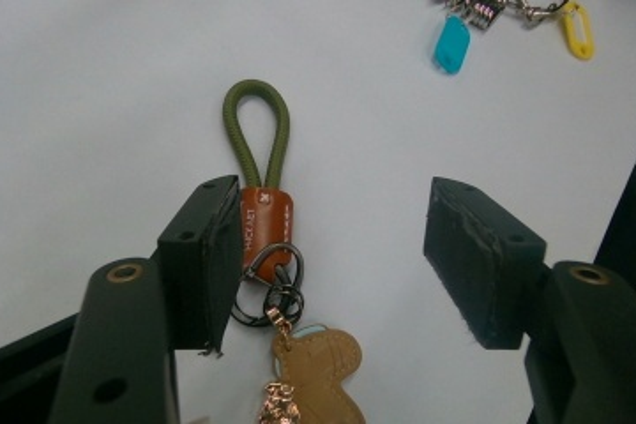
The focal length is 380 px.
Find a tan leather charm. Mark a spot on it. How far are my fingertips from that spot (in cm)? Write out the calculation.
Where the fingertips would meet: pixel (328, 195), depth ≈ 10.8 cm
Tan leather charm: pixel (320, 357), depth ≈ 14.8 cm
Forward = object depth - fingertip depth = 14.8 - 10.8 = 4.0 cm
Right of the fingertips ≈ -0.1 cm
Down from the fingertips ≈ 6.1 cm
Straight-line distance = sqrt(forward^2 + right^2 + down^2) = sqrt(4.0^2 + (-0.1)^2 + 6.1^2) = 7.3 cm
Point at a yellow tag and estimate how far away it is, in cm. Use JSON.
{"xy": [576, 29], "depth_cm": 27.9}
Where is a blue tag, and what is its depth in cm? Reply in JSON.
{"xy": [453, 45], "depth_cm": 24.1}
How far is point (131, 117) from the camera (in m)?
0.181
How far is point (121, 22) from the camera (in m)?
0.201
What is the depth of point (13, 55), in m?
0.179
